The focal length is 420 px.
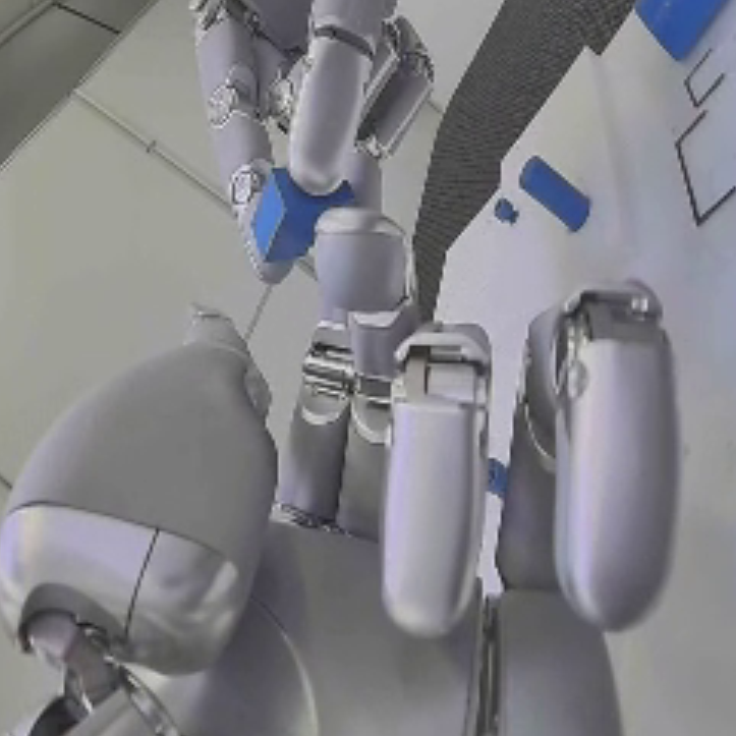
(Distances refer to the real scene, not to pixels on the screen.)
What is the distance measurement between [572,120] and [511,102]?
0.527 feet

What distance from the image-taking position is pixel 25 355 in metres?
0.876

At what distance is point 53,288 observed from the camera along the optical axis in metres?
0.935

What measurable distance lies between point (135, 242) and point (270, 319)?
17.60 inches

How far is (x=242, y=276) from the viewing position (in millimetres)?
1178

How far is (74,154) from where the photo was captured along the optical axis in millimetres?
1014

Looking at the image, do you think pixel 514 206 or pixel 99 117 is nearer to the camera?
pixel 514 206

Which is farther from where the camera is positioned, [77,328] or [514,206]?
[77,328]

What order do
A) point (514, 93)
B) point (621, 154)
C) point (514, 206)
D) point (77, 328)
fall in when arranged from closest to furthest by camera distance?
point (621, 154), point (514, 206), point (514, 93), point (77, 328)

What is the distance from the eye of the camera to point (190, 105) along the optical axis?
3.923ft

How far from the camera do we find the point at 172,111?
1168 millimetres

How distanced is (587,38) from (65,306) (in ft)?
4.023

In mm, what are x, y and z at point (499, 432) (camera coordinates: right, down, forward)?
(66, 26, 209)

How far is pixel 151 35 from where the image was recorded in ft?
3.873

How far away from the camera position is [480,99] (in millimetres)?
446

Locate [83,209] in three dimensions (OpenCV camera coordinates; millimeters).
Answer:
(-843, -370, 1007)

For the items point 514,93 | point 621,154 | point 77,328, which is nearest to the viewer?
point 621,154

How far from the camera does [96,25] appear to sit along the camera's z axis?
158.8 cm

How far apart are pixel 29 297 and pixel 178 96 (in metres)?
0.746

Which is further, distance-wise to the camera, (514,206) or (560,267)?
(514,206)

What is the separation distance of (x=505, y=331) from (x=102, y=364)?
107.4 centimetres

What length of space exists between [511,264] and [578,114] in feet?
0.271

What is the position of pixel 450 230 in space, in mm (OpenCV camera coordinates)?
(83, -104, 399)
